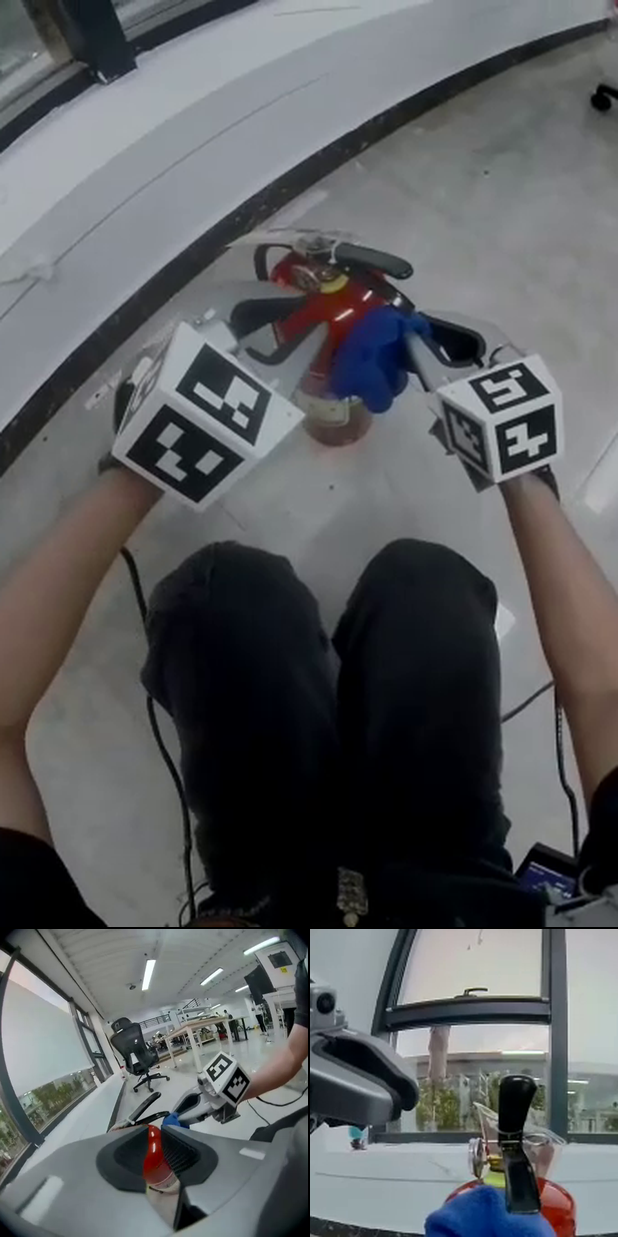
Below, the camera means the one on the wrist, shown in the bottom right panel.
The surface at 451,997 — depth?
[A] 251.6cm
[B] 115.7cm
B
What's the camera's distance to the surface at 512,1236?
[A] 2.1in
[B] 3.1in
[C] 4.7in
B
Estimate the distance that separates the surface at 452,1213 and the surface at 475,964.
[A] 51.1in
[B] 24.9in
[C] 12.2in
A
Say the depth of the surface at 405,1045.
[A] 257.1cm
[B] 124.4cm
B
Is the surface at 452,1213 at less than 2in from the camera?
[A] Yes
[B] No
B
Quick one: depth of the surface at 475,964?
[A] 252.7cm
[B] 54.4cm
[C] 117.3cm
C
